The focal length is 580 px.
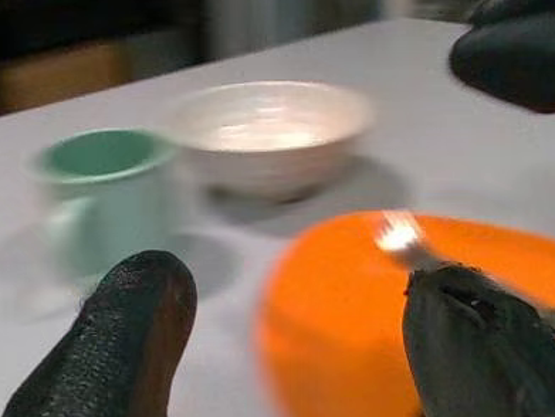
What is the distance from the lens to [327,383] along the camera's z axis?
0.273 meters

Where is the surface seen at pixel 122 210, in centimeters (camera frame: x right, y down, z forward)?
(-8.9, 0.1, 33.0)

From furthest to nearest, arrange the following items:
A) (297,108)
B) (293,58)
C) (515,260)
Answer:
(293,58)
(297,108)
(515,260)

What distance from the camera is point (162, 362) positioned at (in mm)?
76

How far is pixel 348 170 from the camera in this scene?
1.688ft

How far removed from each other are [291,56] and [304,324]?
2.125 ft

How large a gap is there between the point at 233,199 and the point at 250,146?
0.059m

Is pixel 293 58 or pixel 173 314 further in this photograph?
pixel 293 58

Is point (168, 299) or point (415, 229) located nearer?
point (168, 299)

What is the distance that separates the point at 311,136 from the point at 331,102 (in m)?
0.033

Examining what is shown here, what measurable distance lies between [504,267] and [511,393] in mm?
316

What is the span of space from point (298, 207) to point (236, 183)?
57 mm

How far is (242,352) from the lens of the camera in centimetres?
30.7

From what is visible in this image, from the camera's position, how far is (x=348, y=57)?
88.1 cm

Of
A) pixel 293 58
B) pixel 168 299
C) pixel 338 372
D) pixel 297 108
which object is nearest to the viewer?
pixel 168 299

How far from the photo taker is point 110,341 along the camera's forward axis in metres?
0.067

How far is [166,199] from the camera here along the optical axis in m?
0.354

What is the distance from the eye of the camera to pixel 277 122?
0.517 metres

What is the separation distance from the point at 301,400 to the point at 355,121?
27.1 cm

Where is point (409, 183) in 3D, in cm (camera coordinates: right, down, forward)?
(10.9, -2.0, 48.8)

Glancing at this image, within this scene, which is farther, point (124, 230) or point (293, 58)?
point (293, 58)

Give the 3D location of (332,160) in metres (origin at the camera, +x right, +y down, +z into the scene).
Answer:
(0.041, -0.035, 0.436)

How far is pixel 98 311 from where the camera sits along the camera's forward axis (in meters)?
0.073
